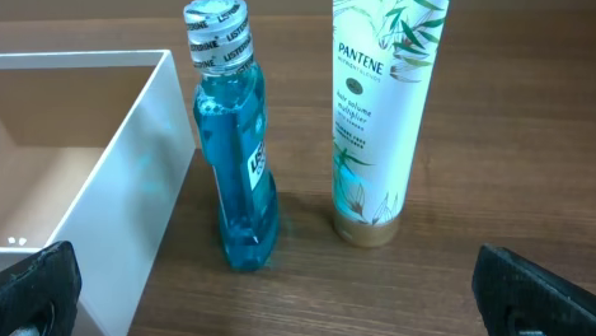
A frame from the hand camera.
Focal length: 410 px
[request] Estimate the distance between the fingertips and the box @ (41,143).
[reply] about 38cm
